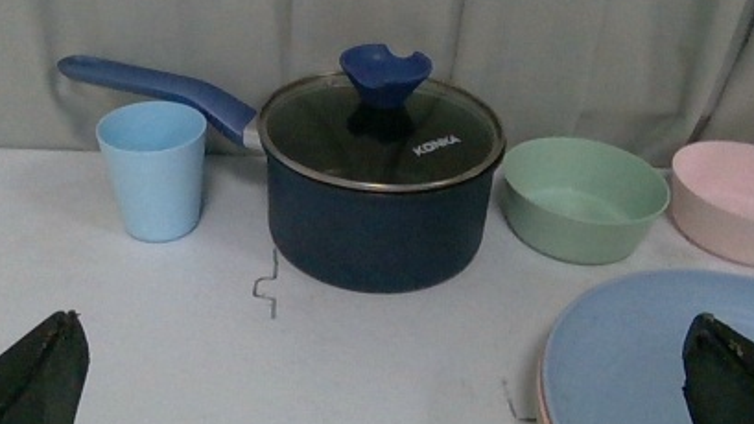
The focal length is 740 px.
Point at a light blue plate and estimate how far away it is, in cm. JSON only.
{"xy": [611, 373], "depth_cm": 42.2}
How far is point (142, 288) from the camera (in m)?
0.500
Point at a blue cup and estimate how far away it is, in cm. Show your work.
Pixel: (148, 181)
Edge pixels: (151, 102), (151, 240)
Span in the image = 240 - 102 = 138 px
Physical span ≈ 10.2 cm
Depth = focal length * physical span / span in the image = 740 * 10.2 / 138 = 54.7 cm
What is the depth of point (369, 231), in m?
0.464
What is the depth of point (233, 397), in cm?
41.7
